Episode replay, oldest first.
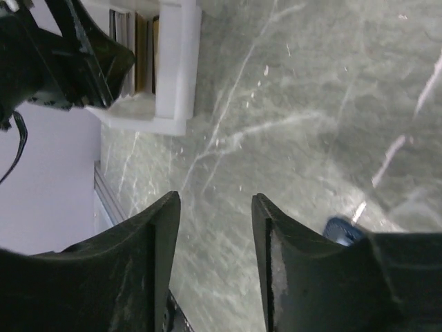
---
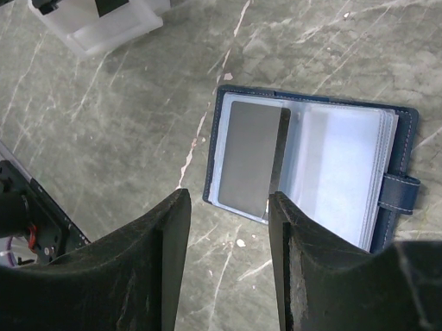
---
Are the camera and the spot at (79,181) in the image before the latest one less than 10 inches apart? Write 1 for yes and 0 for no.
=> 0
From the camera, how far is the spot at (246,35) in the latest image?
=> About 10.8 inches from the camera.
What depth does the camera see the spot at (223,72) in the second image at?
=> Depth: 11.4 inches.
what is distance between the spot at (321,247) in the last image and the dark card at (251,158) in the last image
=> About 7.2 inches.
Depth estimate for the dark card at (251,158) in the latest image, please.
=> 10.3 inches.
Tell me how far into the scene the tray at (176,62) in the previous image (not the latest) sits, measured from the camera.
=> 8.9 inches from the camera.
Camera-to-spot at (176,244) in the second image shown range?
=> Close to 4.6 inches.
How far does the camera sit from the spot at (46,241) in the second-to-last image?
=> Around 25.5 inches.
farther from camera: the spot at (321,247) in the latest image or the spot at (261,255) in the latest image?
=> My answer is the spot at (261,255) in the latest image.
